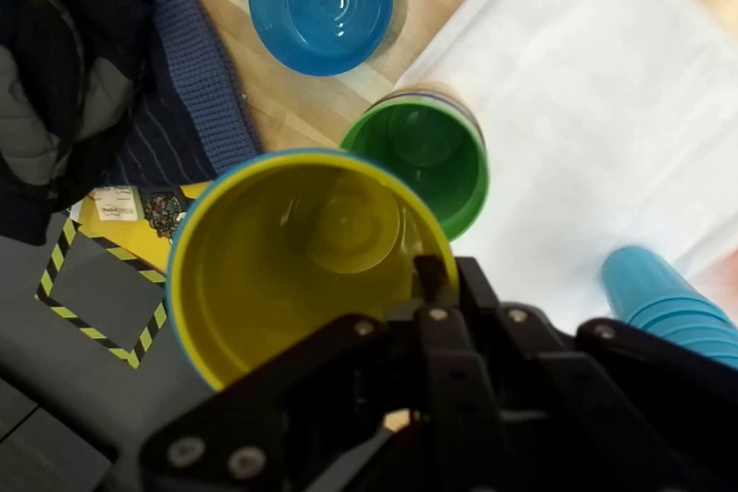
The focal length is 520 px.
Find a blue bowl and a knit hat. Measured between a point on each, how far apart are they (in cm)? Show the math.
Blue bowl: at (320, 21), depth ≈ 47.0 cm
Knit hat: at (191, 138), depth ≈ 50.5 cm
Gap across the image ≈ 16.2 cm
Depth gap = 50.5 - 47.0 = 3.5 cm
Total distance = √(gap across the image² + depth gap²) = √(16.2² + 3.5²) = 16.6 cm
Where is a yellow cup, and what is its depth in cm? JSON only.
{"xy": [304, 233], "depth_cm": 24.1}
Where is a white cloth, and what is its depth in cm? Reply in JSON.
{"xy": [640, 116], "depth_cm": 44.4}
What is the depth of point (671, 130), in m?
0.443
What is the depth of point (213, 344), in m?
0.174
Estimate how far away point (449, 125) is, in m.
0.437
